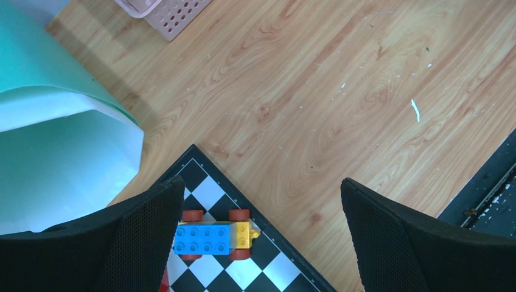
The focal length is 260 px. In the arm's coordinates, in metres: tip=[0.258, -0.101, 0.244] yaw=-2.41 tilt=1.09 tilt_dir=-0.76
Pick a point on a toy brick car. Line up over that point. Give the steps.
Toy brick car: at (219, 237)
Spot straight below the gripper: (289, 195)
Gap right in the image ≈ -0.070 m
Gap up in the image ≈ -0.048 m
Image right, in the arm's axes = (cos(yaw), sin(yaw)) = (cos(-2.41), sin(-2.41)) = (-0.744, -0.668)
Image up, in the arm's axes = (-sin(yaw), cos(yaw)) = (0.668, -0.744)
Move = gap right × image right + gap up × image up = -0.070 × (-0.744, -0.668) + (-0.048) × (0.668, -0.744) = (0.020, 0.082) m
New position = tip + move = (0.258, -0.101) + (0.020, 0.082) = (0.278, -0.019) m
Distance to move = √(0.020² + 0.082²) = 0.084 m
Already lined up (within 0.02 m)? 0.084 ≥ 0.02, so no
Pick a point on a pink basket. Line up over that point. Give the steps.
Pink basket: at (169, 14)
Spot straight below the gripper: (289, 195)
Gap right in the image ≈ -0.174 m
Gap up in the image ≈ 0.265 m
Image right, in the arm's axes = (cos(yaw), sin(yaw)) = (cos(-2.41), sin(-2.41)) = (-0.744, -0.668)
Image up, in the arm's axes = (-sin(yaw), cos(yaw)) = (0.668, -0.744)
Move = gap right × image right + gap up × image up = -0.174 × (-0.744, -0.668) + 0.265 × (0.668, -0.744) = (0.306, -0.081) m
New position = tip + move = (0.258, -0.101) + (0.306, -0.081) = (0.564, -0.182) m
Distance to move = √(0.306² + (-0.081)²) = 0.317 m
Already lined up (within 0.02 m)? 0.317 ≥ 0.02, so no
